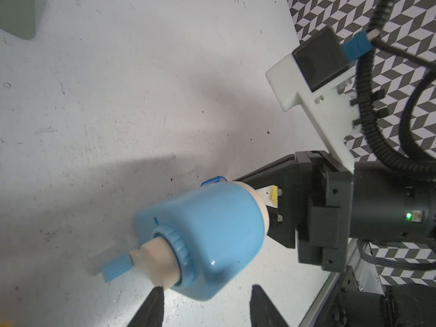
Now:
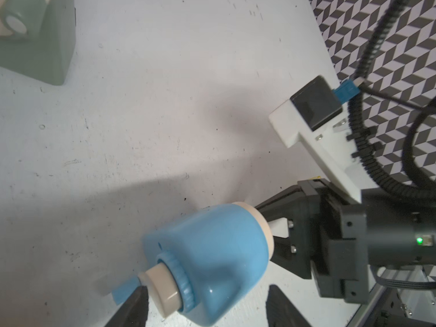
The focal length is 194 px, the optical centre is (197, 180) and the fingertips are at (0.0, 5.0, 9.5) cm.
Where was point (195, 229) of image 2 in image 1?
[196, 204]
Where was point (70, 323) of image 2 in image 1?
[46, 309]
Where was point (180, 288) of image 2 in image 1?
[180, 261]
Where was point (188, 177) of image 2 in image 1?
[174, 157]
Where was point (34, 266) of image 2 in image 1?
[1, 246]
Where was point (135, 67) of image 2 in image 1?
[117, 33]
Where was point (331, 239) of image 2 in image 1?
[315, 206]
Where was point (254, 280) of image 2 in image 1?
[251, 255]
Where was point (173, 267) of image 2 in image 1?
[172, 240]
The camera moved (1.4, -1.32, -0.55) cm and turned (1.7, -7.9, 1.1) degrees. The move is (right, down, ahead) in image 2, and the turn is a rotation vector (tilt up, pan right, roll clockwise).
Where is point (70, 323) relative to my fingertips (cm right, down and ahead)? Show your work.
In image 1: (46, 309)
Lens distortion: small, but non-square pixels can throw off triangulation
Depth by eye ≈ 13.2 cm
Right of the camera ≈ -8.8 cm
Down from the camera ≈ 9.1 cm
Offset = (right, down, depth) − fingertips = (-8.8, 9.1, 13.2) − (0.0, 5.0, 9.5) = (-8.8, 4.1, 3.7) cm
Between the fingers? no
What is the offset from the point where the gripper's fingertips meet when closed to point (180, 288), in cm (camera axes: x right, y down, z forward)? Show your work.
In image 1: (180, 261)
Lens distortion: small
With the camera's turn undone = (180, 261) rotated by (-1.7, 7.9, -1.1) degrees = (208, 268)
Shift in x = 208 − 180 = 28 px
Pixels from centre = 208 − 197 = 11 px
Depth = (focal length × move right − pixels from centre × move ahead) / shift = (194 × 1.4 − 11 × (-0.55)) / 28 = (271.6 − (-6.05)) / 28 = 277.65 / 28 = 9.9 cm
Right of the camera ≈ -0.9 cm
Down from the camera ≈ 5.2 cm
Offset = (right, down, depth) − fingertips = (-0.9, 5.2, 9.9) − (0.0, 5.0, 9.5) = (-0.9, 0.2, 0.4) cm
Between the fingers? yes
